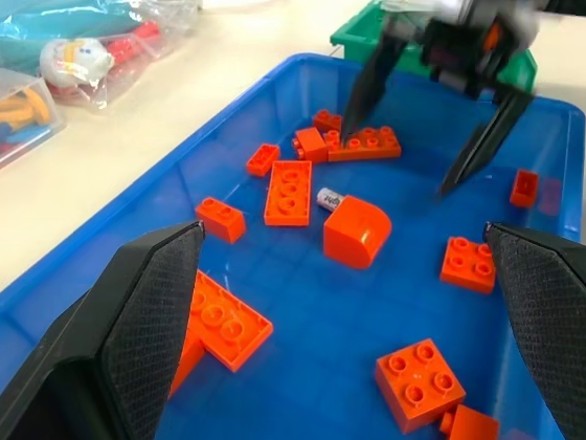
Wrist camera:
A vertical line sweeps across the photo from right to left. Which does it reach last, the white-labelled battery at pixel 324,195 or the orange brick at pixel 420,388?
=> the white-labelled battery
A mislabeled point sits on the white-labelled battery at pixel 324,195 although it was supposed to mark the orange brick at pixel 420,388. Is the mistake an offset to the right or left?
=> left
